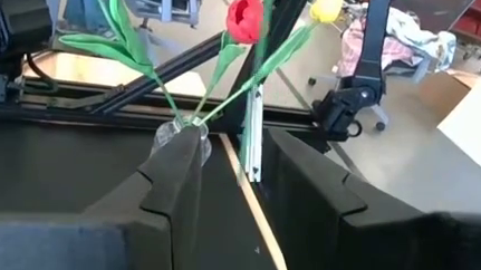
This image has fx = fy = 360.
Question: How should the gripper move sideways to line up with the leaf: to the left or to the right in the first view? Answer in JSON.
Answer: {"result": "left"}

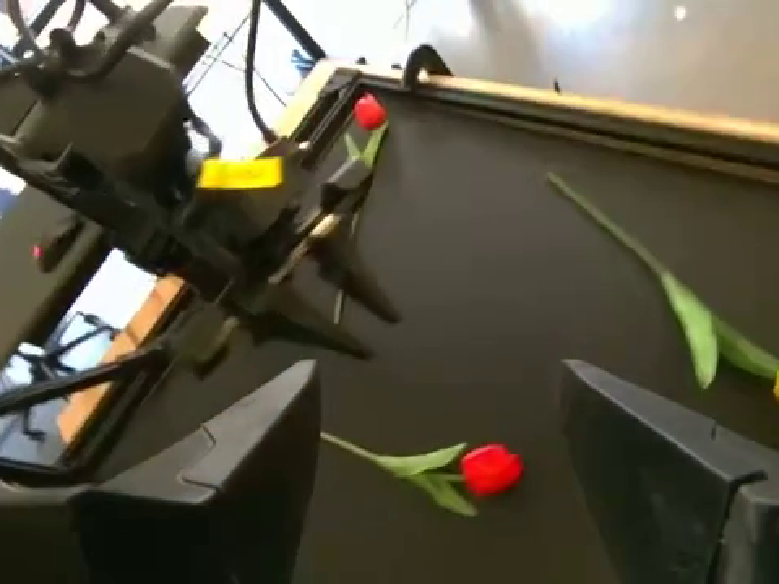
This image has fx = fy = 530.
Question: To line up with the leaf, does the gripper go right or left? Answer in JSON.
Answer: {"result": "right"}

